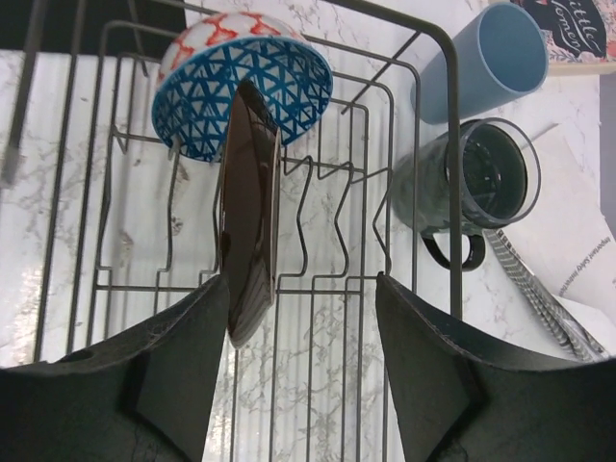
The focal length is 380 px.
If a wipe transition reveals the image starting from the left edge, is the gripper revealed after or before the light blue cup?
before

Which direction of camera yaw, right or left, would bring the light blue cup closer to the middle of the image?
right

